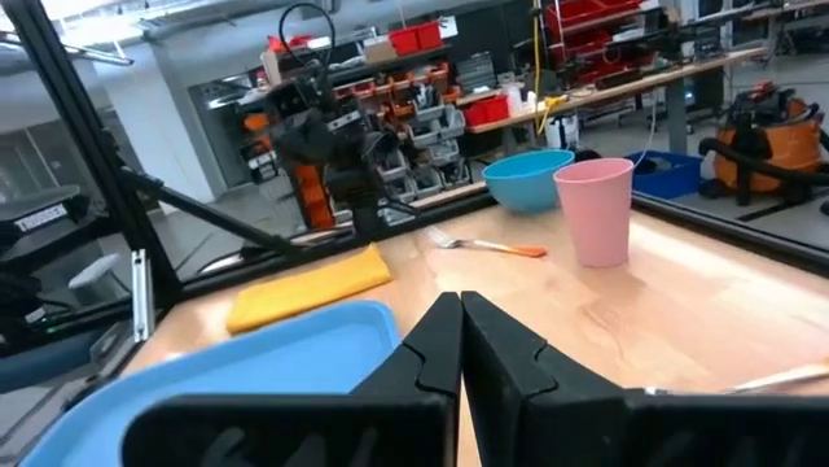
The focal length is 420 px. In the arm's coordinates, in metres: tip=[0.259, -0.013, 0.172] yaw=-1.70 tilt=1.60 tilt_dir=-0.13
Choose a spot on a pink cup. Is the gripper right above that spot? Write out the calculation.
Pink cup: at (593, 182)
Spot straight below the gripper: below the picture
Offset right in the picture ~ 0.155 m
Offset up in the picture ~ 0.324 m
Picture right, in the arm's axes = (cos(yaw), sin(yaw)) = (cos(-1.70), sin(-1.70)) = (-0.129, -0.992)
Picture up, in the arm's axes = (-sin(yaw), cos(yaw)) = (0.992, -0.129)
Move = offset right * picture right + offset up * picture up = 0.155 * (-0.129, -0.992) + 0.324 * (0.992, -0.129) = (0.301, -0.196) m
Target = tip + move = (0.259, -0.013) + (0.301, -0.196) = (0.560, -0.209) m
Length of the move = sqrt(0.301**2 + (-0.196)**2) = 0.359 m
Lined up (within 0.02 m)? 0.359 >= 0.02, so no
